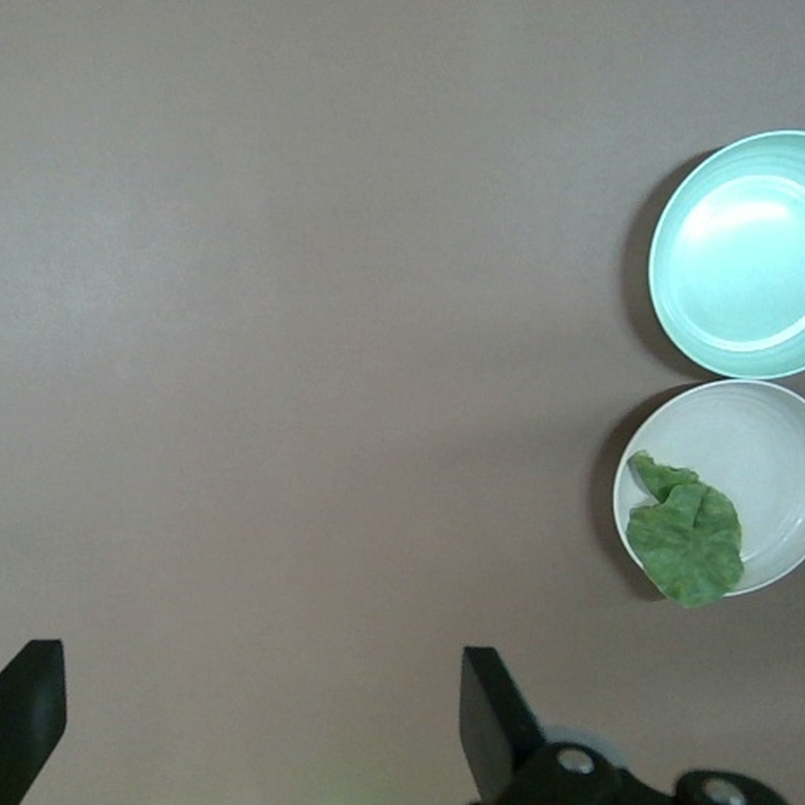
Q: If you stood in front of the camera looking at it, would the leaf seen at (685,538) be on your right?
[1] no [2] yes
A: 1
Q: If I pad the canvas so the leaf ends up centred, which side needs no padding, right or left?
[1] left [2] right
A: 1
